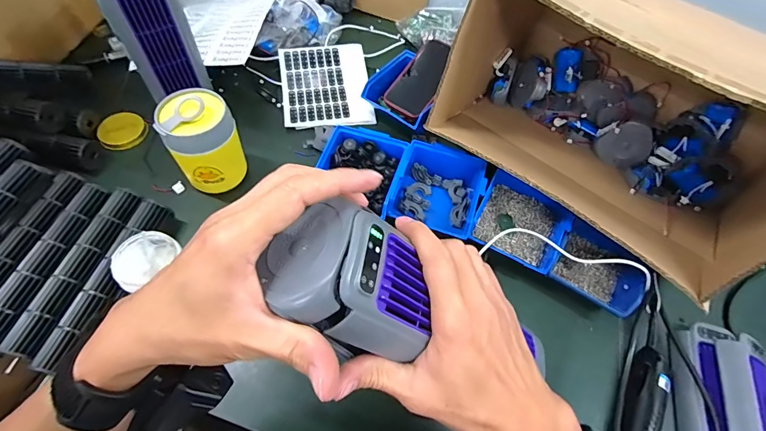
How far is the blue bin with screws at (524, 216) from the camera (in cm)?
55.5
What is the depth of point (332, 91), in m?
0.713
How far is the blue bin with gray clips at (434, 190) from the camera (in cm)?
57.7
